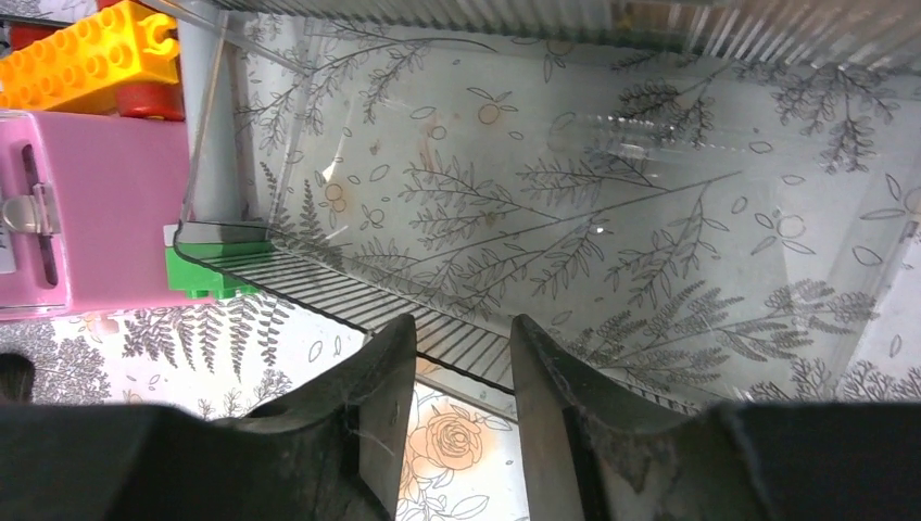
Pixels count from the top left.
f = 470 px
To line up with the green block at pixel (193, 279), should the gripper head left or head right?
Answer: Left.
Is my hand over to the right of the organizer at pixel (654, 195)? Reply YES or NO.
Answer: NO.
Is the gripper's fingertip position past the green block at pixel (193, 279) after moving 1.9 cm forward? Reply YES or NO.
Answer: NO.
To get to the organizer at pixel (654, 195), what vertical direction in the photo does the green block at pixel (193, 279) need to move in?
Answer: Up.
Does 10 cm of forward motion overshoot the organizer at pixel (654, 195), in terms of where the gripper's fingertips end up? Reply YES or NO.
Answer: YES.
